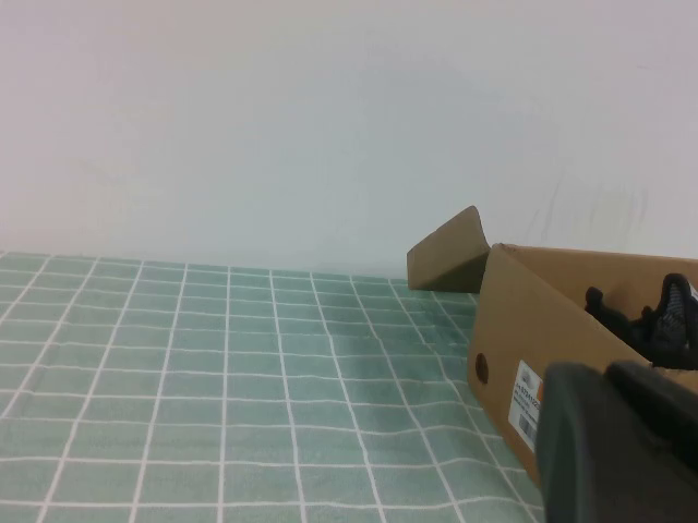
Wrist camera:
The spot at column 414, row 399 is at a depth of 20.2 in.
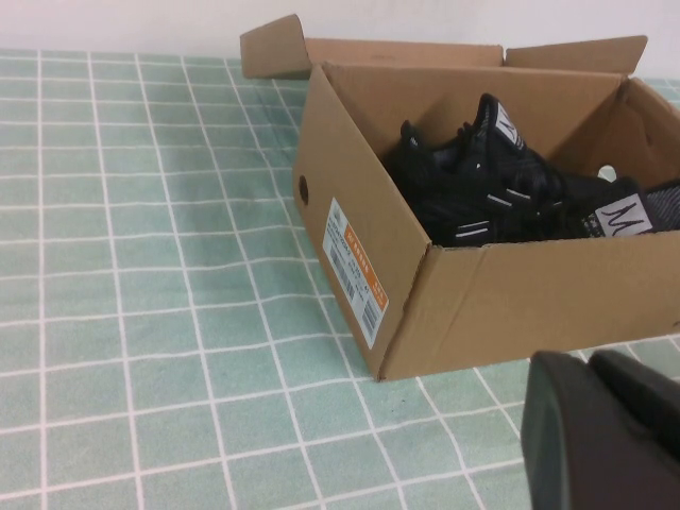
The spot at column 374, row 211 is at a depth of 15.4 in.
